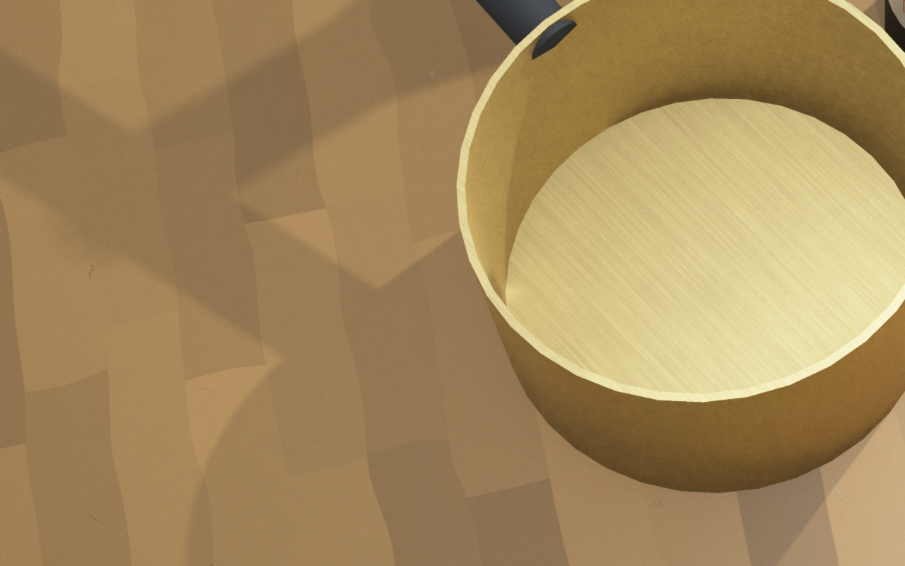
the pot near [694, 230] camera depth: 1020 millimetres.
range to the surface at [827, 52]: 981 millimetres.
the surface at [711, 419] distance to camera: 908 millimetres.
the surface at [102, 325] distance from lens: 1045 millimetres.
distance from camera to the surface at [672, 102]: 1043 millimetres.
